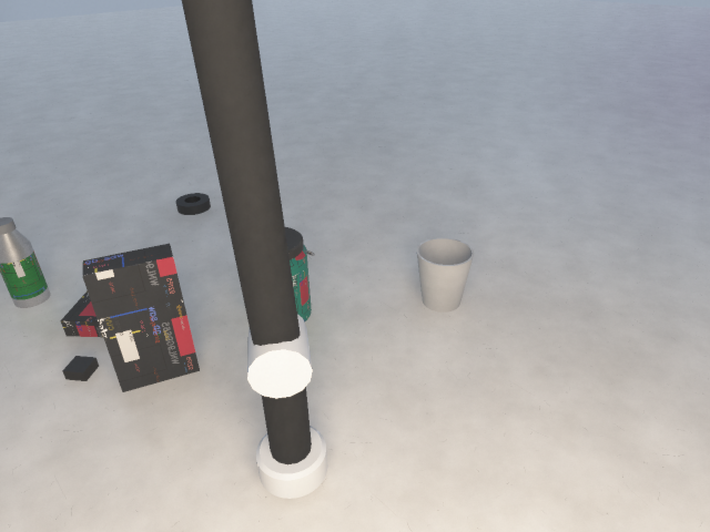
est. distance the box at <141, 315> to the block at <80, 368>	13.4 centimeters.
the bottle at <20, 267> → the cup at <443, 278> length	60.3 centimeters.
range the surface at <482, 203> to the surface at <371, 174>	27.8 centimeters.
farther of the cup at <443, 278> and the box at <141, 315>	The cup.
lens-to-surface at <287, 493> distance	50.1 centimeters.
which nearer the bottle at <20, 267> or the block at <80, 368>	The block.
